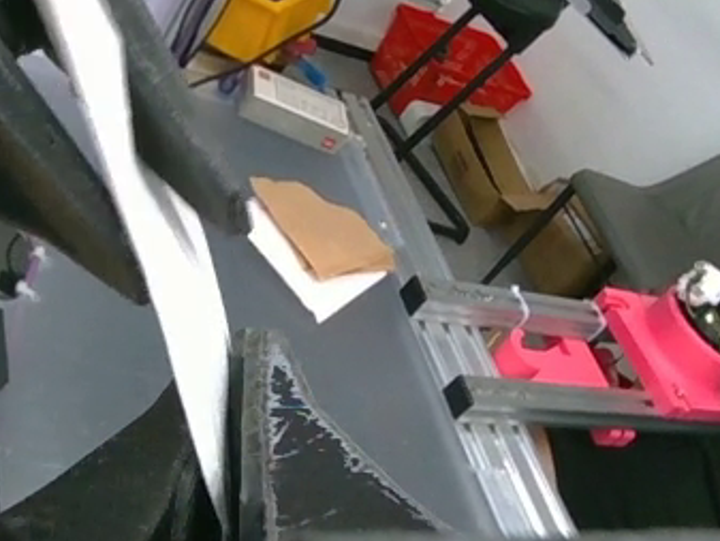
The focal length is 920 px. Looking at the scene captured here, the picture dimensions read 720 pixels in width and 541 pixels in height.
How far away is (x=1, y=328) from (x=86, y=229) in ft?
1.605

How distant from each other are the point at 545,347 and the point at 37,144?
2.813 feet

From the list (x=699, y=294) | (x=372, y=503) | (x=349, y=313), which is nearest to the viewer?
(x=372, y=503)

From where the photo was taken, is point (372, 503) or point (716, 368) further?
point (716, 368)

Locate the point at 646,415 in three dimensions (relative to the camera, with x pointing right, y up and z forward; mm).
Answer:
(283, -142, 950)

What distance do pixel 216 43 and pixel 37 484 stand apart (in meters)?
0.538

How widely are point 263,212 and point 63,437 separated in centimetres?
30.6

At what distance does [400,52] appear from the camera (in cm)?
297.1

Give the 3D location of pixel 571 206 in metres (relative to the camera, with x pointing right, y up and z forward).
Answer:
(0.562, 0.176, 2.508)

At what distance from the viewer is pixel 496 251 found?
2731mm

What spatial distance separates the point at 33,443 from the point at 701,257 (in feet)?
7.285

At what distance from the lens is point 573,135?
3023mm

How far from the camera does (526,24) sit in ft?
7.010

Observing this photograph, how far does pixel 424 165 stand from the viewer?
284.7 centimetres

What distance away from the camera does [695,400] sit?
3.202ft

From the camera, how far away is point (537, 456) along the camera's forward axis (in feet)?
2.810

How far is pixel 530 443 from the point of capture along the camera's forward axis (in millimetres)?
856

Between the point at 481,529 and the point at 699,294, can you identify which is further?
the point at 699,294

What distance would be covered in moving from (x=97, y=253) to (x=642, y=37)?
296.9cm

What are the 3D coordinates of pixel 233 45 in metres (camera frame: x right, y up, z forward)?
(-0.133, 0.235, 0.942)

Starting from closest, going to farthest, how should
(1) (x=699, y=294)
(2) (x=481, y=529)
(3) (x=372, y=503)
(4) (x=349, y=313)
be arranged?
(3) (x=372, y=503)
(2) (x=481, y=529)
(4) (x=349, y=313)
(1) (x=699, y=294)

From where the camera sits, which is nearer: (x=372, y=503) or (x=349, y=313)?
(x=372, y=503)

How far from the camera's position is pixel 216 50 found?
94.8 centimetres
